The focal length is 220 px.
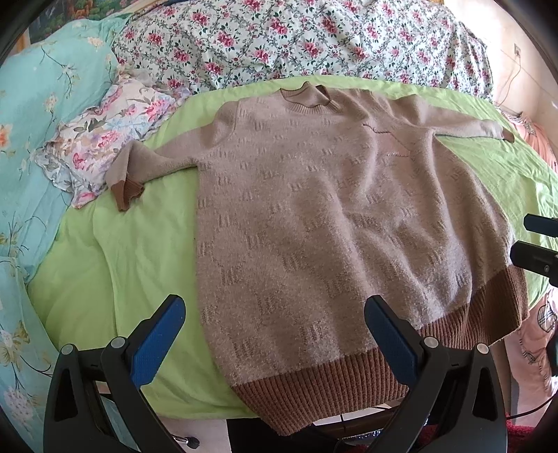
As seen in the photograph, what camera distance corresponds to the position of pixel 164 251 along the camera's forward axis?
250 mm

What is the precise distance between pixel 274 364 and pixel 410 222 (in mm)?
215

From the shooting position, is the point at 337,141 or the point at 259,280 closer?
the point at 259,280

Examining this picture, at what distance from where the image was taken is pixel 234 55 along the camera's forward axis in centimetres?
43.3

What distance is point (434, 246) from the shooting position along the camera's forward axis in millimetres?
194

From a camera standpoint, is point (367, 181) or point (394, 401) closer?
point (394, 401)

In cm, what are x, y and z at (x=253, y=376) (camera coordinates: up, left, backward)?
(-12.4, 1.8, -15.9)

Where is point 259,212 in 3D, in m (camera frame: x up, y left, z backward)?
(0.027, 0.018, -0.259)

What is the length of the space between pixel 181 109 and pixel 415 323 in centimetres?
65.6

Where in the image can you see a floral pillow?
(97, 139)

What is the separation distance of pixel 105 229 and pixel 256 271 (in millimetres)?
285

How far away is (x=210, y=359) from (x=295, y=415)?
0.096 m

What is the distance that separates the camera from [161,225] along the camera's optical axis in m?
0.278

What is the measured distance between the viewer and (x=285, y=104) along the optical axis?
1.368 ft

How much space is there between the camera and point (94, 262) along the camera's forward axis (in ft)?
0.806

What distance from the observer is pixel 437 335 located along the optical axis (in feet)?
0.490

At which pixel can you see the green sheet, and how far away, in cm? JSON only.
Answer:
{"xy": [115, 264], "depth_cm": 24.3}

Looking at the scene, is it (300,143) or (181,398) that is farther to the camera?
(300,143)

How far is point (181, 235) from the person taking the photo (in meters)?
0.263
